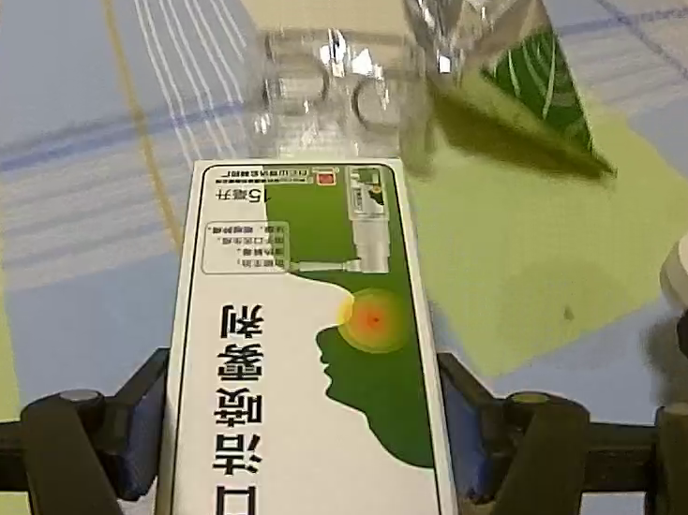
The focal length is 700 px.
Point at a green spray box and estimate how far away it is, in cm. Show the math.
Position in the image: (309, 347)
Edges: (169, 365), (437, 368)
Apparent size = √((437 − 169)² + (368 − 365)²) = 268 px
Actual size ≈ 4.6 cm
Depth = focal length × actual size / apparent size = 700 × 4.6 / 268 = 12.0 cm
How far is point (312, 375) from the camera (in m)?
0.12
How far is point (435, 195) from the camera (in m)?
0.29
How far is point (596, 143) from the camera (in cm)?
31.2
